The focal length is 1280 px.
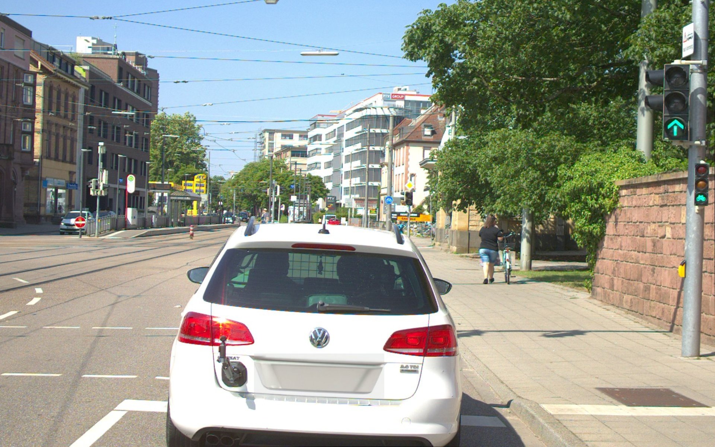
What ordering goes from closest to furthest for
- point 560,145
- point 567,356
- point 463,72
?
point 567,356 < point 463,72 < point 560,145

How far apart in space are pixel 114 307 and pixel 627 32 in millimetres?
11822

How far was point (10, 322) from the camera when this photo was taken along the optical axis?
16442mm

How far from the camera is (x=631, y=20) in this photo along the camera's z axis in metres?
25.1

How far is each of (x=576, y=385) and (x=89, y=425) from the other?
4.75 m

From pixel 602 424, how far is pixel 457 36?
60.7 ft

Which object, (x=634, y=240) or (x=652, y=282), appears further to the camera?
(x=634, y=240)

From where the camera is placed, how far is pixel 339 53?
188 ft

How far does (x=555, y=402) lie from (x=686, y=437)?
1898 mm

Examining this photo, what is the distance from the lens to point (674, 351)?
14.8m

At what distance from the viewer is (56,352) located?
13276 millimetres

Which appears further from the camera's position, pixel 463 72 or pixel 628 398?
pixel 463 72

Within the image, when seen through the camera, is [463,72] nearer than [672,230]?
No

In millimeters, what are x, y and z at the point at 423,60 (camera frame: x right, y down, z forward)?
(1458, -3347, 27130)

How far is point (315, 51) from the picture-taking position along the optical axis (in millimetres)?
57063

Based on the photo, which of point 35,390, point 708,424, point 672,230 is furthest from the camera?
point 672,230

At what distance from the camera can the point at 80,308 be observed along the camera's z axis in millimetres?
19222

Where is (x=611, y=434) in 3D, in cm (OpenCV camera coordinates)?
(176, 147, 875)

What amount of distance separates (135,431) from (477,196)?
44157mm

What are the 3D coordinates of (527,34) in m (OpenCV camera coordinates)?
(3.35, -3.57, 24.84)

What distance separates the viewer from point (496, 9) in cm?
2485

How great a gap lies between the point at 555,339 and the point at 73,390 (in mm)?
7448

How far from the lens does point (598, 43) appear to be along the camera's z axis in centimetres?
2689
